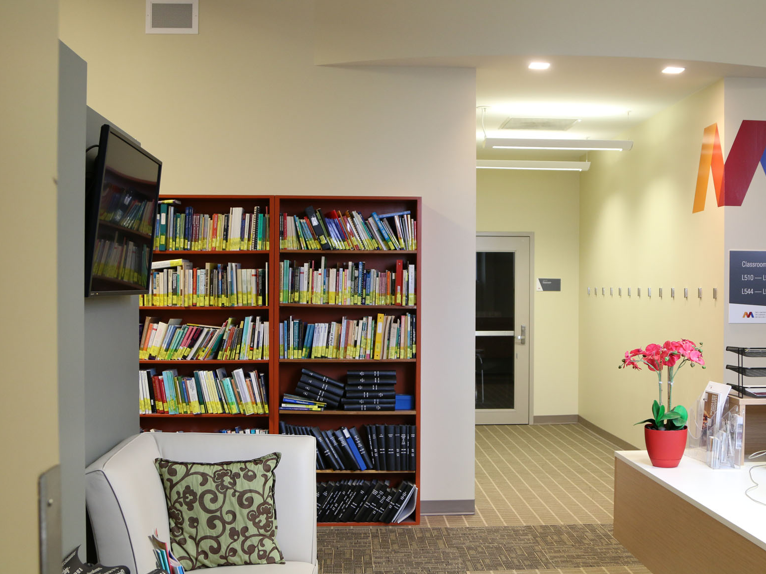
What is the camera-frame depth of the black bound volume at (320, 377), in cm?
460.9
